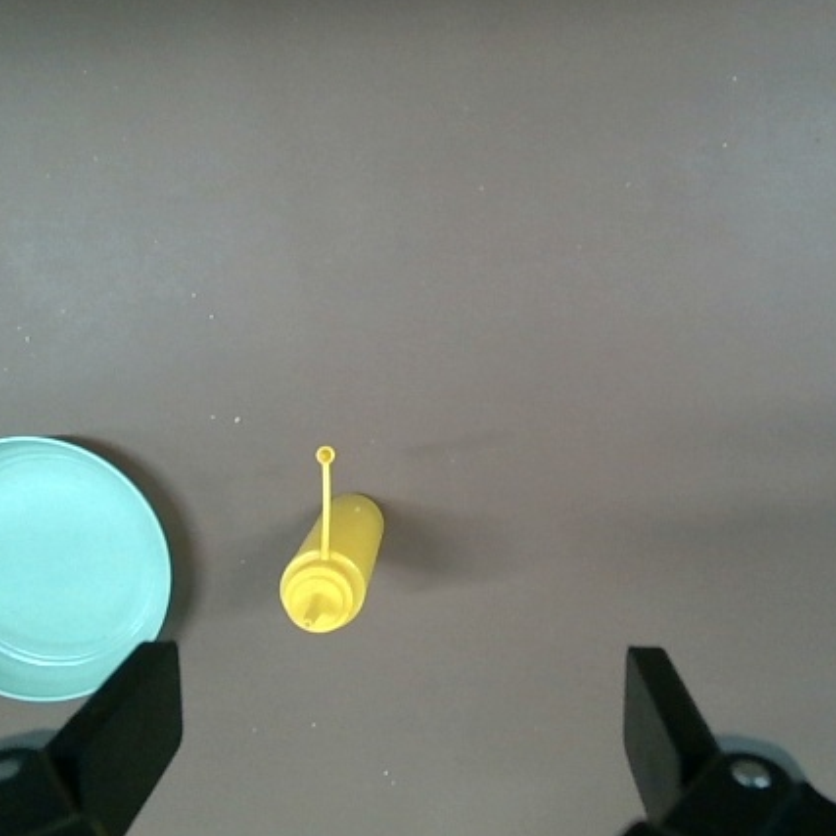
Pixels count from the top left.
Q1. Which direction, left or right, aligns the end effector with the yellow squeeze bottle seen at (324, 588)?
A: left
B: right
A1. A

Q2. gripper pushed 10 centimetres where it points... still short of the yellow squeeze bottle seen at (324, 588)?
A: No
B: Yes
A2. B

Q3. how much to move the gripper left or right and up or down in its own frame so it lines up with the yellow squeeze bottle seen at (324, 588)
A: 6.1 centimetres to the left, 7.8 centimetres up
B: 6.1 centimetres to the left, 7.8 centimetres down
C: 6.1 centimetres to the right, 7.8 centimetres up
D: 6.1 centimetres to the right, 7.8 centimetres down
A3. B

